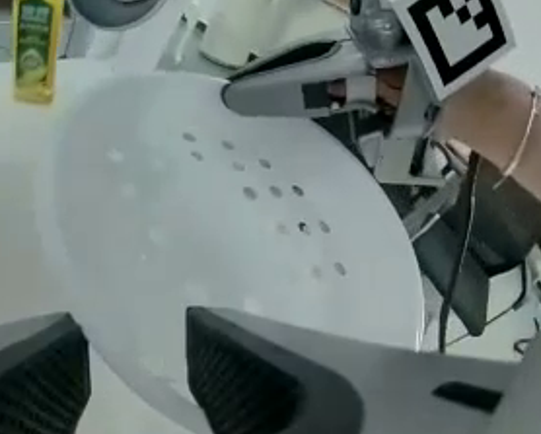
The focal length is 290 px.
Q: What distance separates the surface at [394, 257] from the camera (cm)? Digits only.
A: 20.1
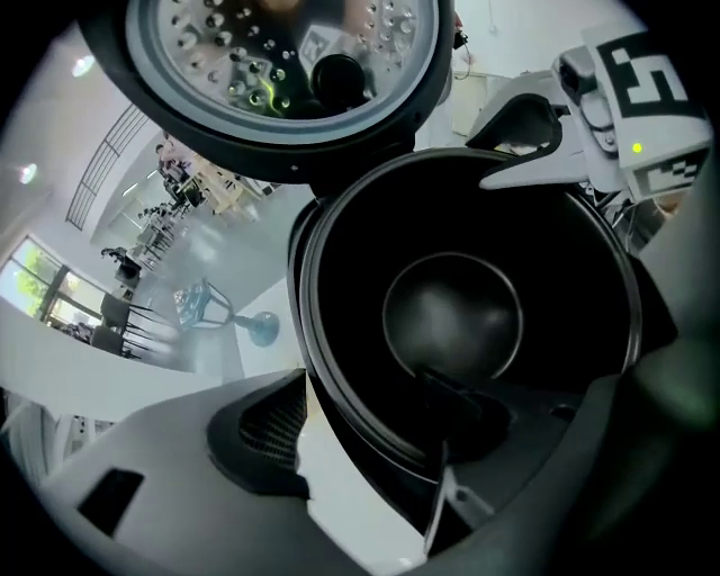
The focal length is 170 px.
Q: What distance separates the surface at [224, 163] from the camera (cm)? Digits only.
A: 8.5
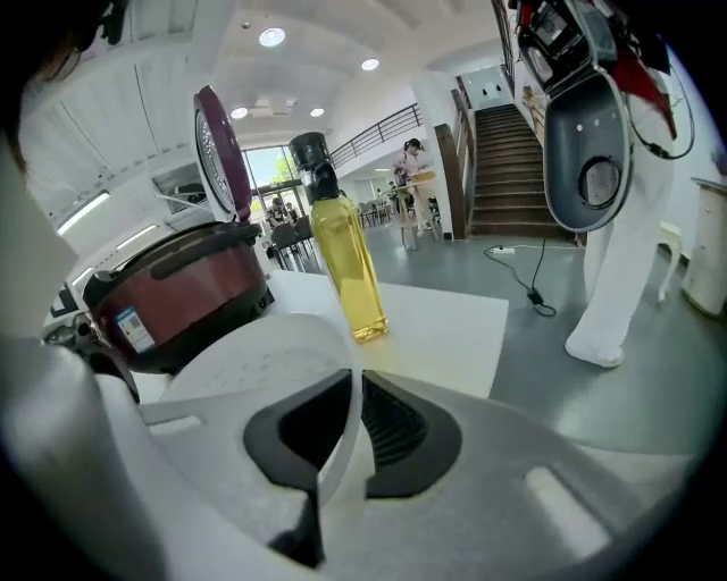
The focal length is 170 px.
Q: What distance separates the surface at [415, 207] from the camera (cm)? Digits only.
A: 211.3
